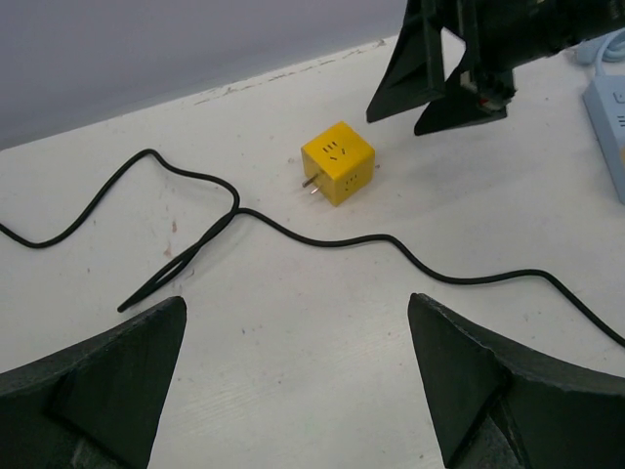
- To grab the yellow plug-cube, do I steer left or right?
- That's right.
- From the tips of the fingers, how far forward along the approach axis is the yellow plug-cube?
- Something like 0.249 metres.
